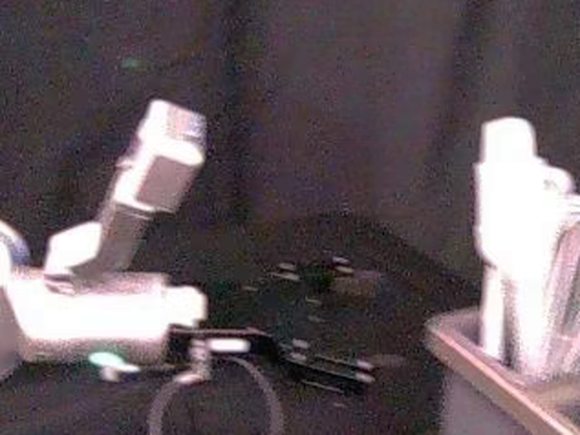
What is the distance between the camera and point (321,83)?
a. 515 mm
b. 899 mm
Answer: b. 899 mm
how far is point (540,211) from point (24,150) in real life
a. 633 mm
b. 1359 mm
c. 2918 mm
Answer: a. 633 mm
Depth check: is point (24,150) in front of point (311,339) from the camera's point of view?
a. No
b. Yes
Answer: a. No
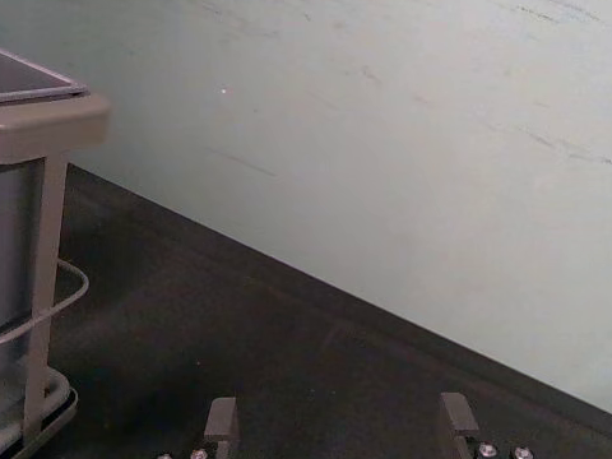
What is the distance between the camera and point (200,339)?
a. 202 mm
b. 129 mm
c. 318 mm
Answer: c. 318 mm
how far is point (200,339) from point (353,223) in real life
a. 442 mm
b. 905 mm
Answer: a. 442 mm
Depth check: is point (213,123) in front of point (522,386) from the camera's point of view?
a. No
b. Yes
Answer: a. No
